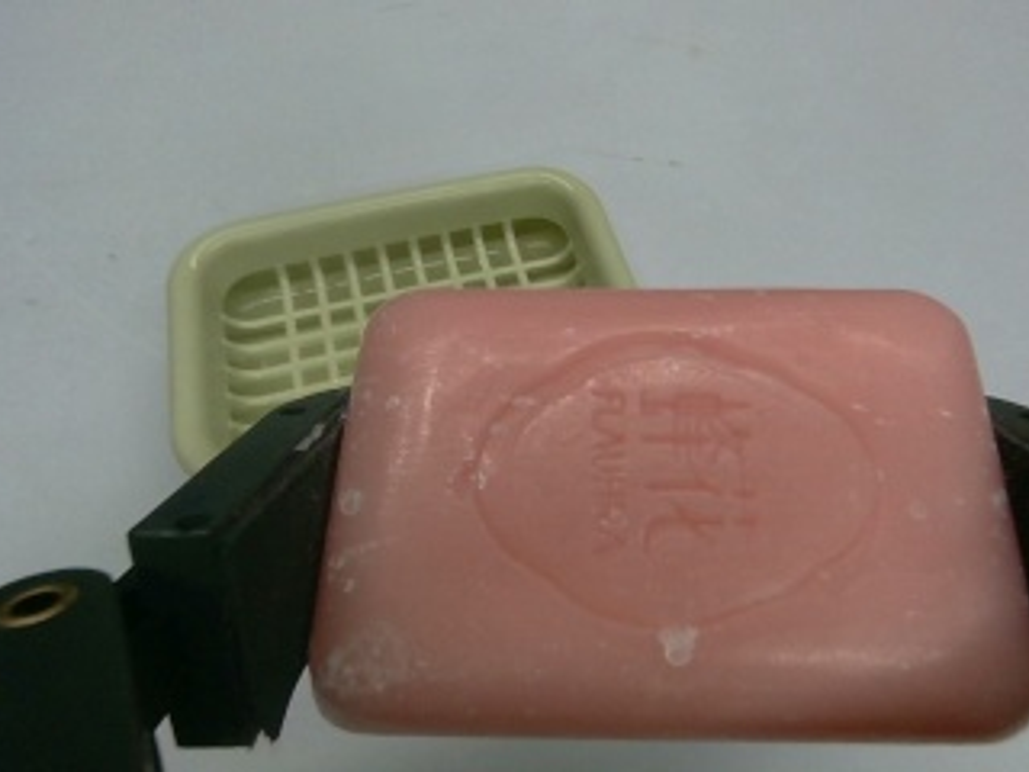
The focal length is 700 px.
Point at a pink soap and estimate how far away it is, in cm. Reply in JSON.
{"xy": [670, 532], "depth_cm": 7.2}
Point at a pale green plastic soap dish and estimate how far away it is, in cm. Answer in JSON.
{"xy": [281, 281], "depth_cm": 20.4}
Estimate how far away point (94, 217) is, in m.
0.237
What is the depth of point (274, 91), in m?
0.272
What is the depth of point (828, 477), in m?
0.074
